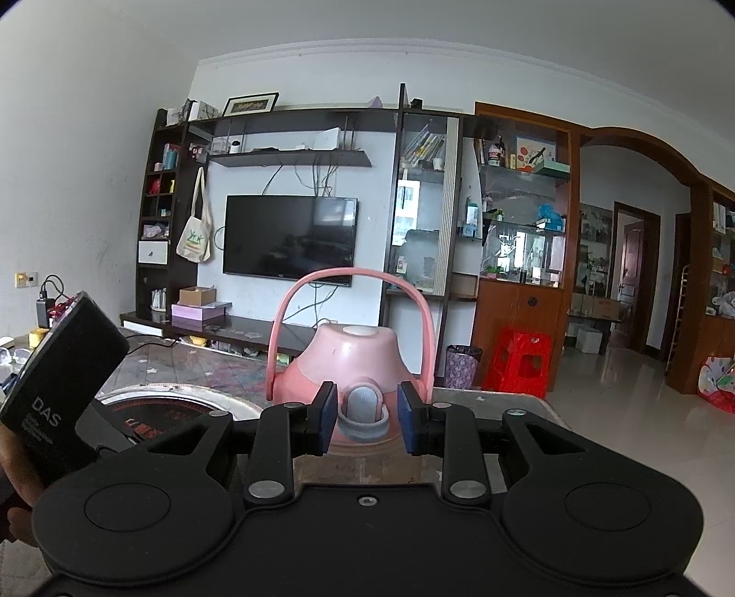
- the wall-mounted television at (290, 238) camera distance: 2.51 m
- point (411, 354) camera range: 2.45 m
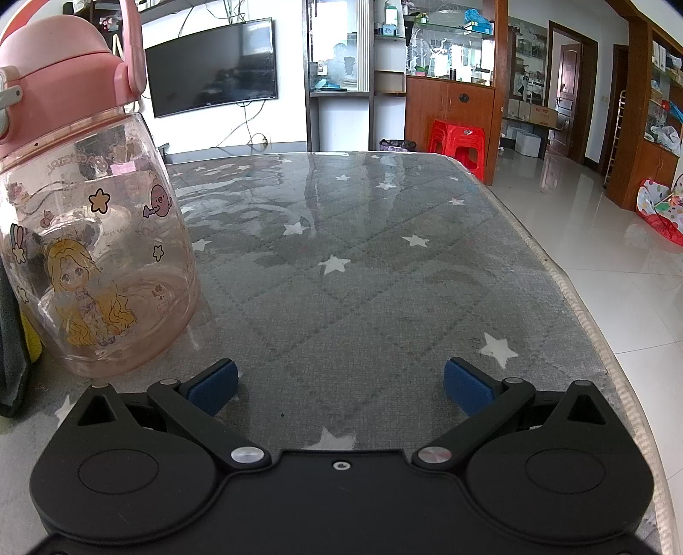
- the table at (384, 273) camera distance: 0.23 m
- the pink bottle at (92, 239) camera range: 0.11 m
